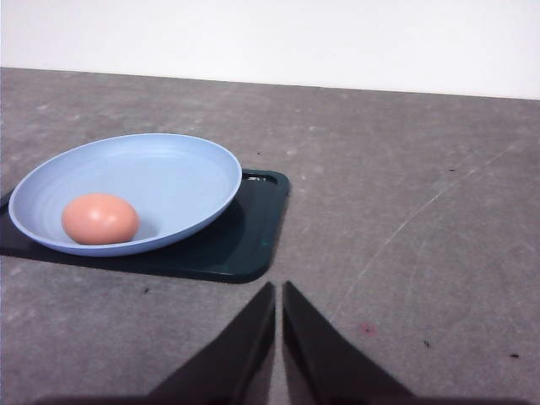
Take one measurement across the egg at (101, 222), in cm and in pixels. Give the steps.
Physical size ≈ 4.0 cm
Opposite edges: (101, 193), (101, 244)
Size in the image = 244 − 193 = 51 px
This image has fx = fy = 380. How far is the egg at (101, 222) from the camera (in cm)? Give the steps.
Distance = focal length × physical size ÷ size in the image = 380 × 4.0 ÷ 51 = 29.8 cm
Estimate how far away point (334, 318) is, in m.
0.262
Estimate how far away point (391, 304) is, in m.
0.274
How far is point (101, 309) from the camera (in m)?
0.267
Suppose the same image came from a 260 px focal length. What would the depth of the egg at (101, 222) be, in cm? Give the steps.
Distance = focal length × physical size ÷ size in the image = 260 × 4.0 ÷ 51 = 20.4 cm
